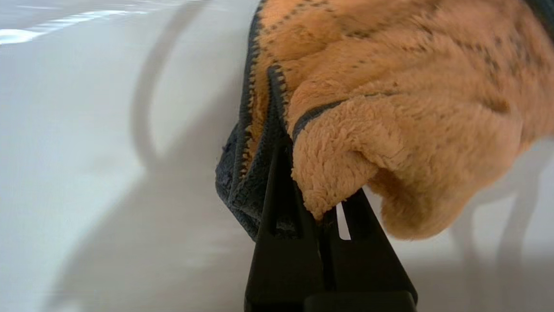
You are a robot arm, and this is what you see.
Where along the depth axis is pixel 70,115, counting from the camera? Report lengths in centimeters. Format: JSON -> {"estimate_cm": 14.4}
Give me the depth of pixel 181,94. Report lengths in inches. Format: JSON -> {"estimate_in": 5.8}
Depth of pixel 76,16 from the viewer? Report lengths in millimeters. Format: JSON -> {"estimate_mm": 137}
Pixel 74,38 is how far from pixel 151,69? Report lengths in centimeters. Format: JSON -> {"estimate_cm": 3.5}
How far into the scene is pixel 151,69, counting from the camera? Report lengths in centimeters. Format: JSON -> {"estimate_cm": 14.5}
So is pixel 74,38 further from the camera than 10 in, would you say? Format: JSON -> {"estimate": false}
